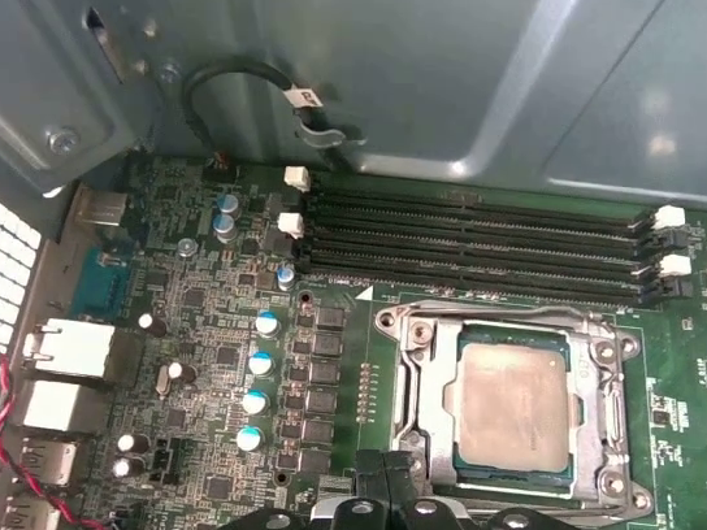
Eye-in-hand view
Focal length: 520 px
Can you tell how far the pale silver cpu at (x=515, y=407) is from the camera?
~18.2 centimeters
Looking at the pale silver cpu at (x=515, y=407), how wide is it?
~4.4 centimeters
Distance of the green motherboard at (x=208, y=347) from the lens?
~19.4 centimeters
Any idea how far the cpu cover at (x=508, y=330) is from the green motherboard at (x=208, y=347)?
~11.4 centimeters
